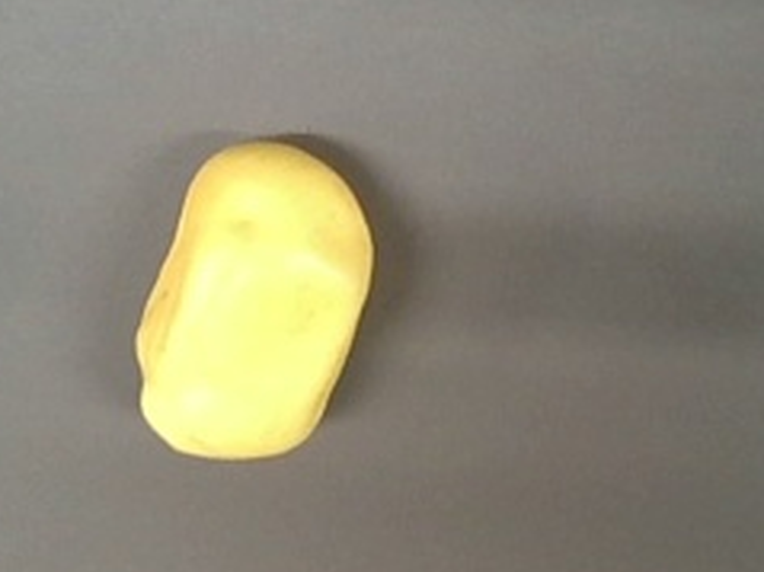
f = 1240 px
How wide is the yellow potato, so I know how far to open the claw?
Options: 18 millimeters | 89 millimeters | 52 millimeters | 31 millimeters
Answer: 52 millimeters
The yellow potato is how far from the camera?
Options: 130 millimeters | 317 millimeters | 203 millimeters
Answer: 317 millimeters
